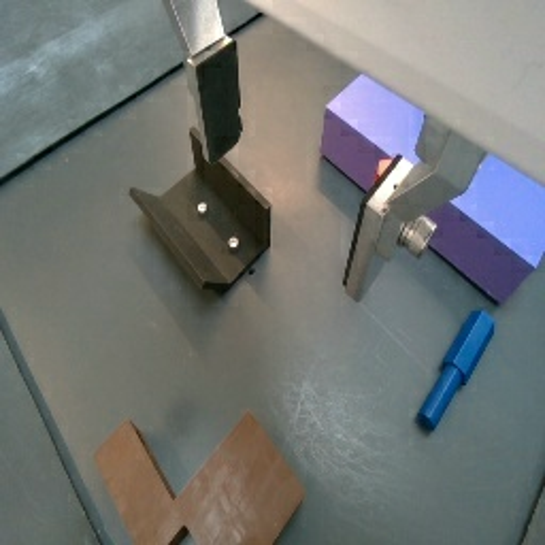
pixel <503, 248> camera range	29.2 centimetres
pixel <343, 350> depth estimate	30.6 centimetres
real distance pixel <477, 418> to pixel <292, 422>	15.9 centimetres
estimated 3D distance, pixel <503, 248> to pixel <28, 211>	48.6 centimetres
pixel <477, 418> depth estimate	28.1 centimetres
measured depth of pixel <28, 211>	37.1 centimetres
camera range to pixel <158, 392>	28.8 centimetres
